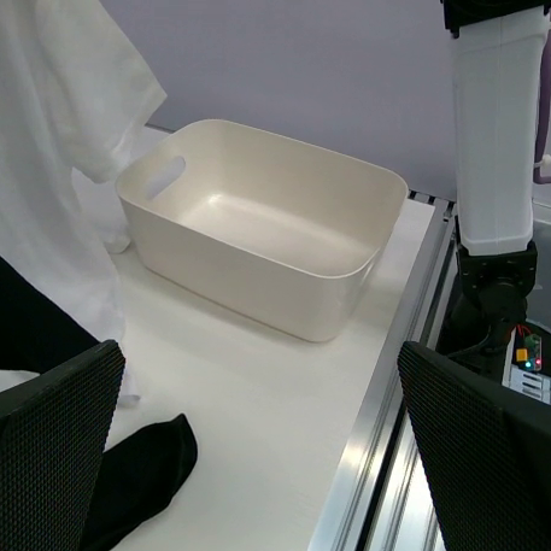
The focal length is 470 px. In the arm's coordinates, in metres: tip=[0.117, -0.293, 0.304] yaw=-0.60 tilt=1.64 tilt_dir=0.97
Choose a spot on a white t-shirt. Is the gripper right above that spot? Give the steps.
White t-shirt: at (6, 93)
Spot straight below the gripper: below the picture
Gap right in the picture: about -0.228 m
Gap up in the picture: about 0.325 m
Picture right, in the arm's axes = (cos(yaw), sin(yaw)) = (cos(-0.60), sin(-0.60)) = (0.825, -0.565)
Picture up, in the arm's axes = (-sin(yaw), cos(yaw)) = (0.565, 0.825)
Move = gap right * picture right + gap up * picture up = -0.228 * (0.825, -0.565) + 0.325 * (0.565, 0.825) = (-0.004, 0.397) m
Goal = tip + move = (0.117, -0.293) + (-0.004, 0.397) = (0.113, 0.104) m
Length of the move = sqrt((-0.004)^2 + 0.397^2) = 0.397 m
Lined up (within 0.02 m)? 0.397 >= 0.02, so no
